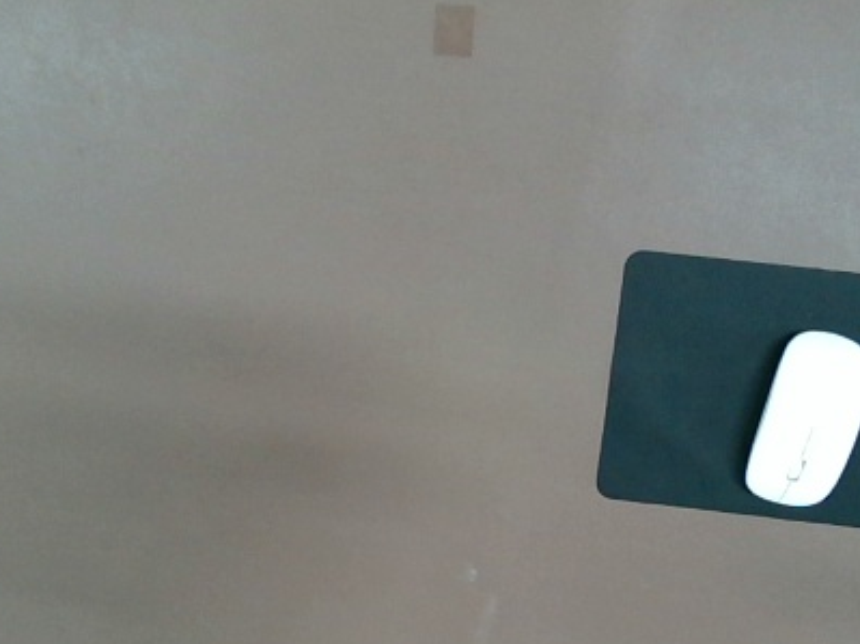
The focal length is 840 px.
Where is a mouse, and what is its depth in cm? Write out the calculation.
Location: (822, 386)
Edge pixels: (783, 504), (840, 334)
Apparent span = √((840 − 783)² + (504 − 334)²) = 179 px
Actual span ≈ 11.1 cm
Distance = focal length × actual span ÷ apparent span = 840 × 11.1 ÷ 179 = 52.1 cm
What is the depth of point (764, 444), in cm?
52.0
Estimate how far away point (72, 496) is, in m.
0.585
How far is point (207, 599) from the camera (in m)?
0.590
